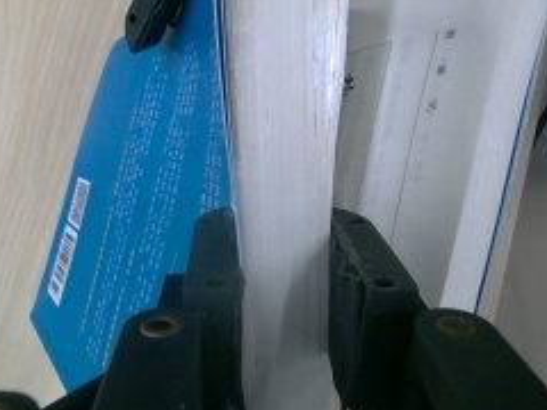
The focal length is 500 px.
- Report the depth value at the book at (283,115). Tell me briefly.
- 3.4 inches from the camera.
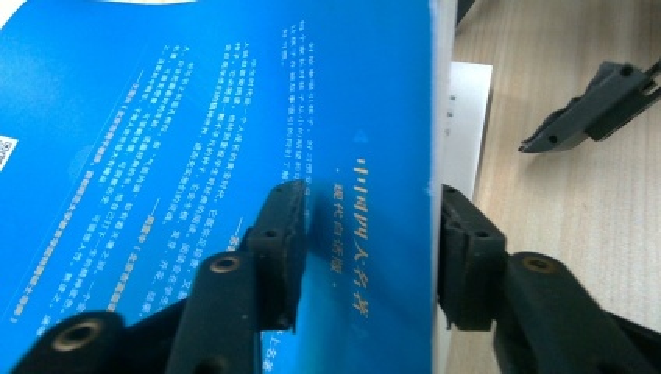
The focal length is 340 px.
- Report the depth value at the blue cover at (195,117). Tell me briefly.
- 5.6 inches from the camera.
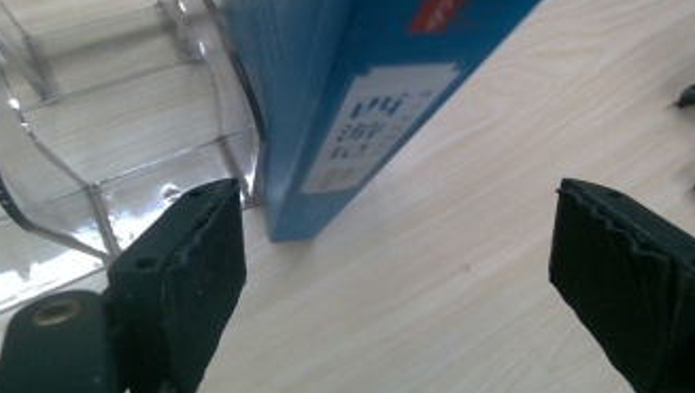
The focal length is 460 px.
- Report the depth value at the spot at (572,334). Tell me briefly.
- 11.9 inches from the camera.
